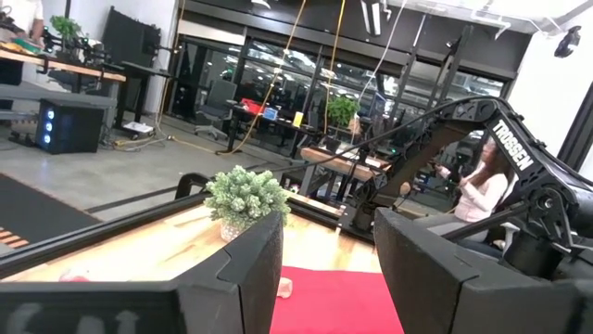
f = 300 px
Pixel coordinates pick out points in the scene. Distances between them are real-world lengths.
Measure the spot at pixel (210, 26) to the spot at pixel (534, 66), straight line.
4714 mm

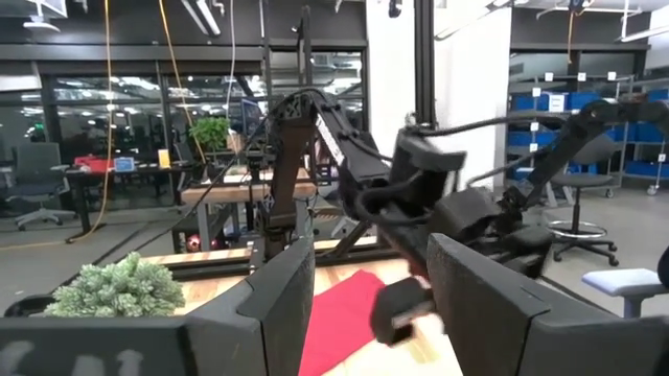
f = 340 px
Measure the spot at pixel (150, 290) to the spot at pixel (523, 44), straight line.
5674 mm

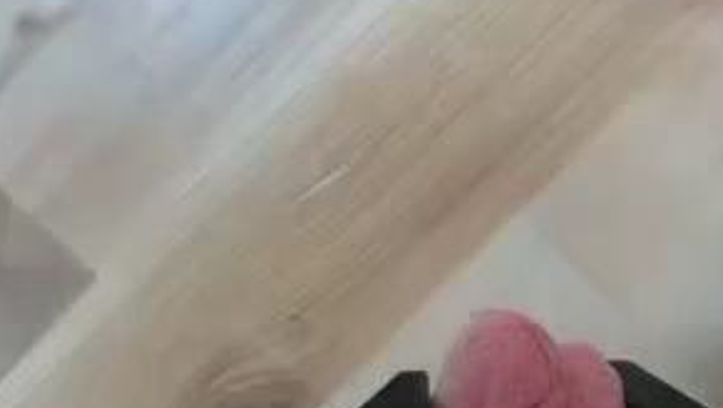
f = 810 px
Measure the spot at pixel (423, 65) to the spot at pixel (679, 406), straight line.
77 mm

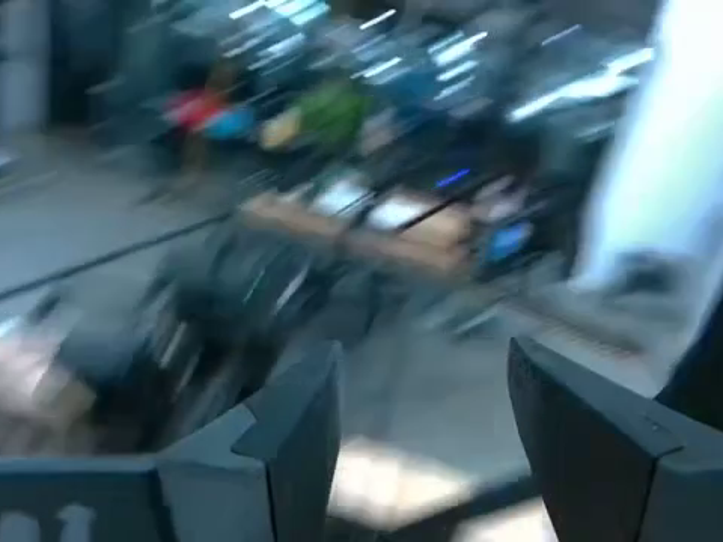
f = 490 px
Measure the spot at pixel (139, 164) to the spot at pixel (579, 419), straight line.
4734 mm

